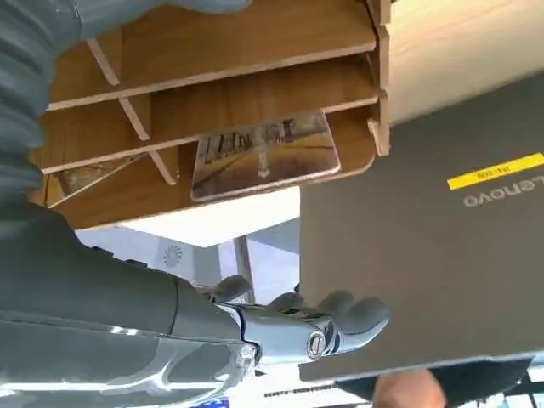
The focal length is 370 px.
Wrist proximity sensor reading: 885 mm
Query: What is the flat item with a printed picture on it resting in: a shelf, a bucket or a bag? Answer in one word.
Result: Shelf
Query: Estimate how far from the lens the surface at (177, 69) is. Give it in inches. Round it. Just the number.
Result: 6
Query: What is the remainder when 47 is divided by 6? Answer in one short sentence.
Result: The remainder is 5.
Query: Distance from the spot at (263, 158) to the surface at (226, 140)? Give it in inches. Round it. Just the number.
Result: 1
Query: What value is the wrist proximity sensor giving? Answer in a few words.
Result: 885 mm
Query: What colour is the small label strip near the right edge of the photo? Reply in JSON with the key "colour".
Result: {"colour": "yellow"}
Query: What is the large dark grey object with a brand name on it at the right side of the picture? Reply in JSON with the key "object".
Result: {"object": "Lenovo laptop"}
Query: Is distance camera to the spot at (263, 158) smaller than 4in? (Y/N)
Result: N
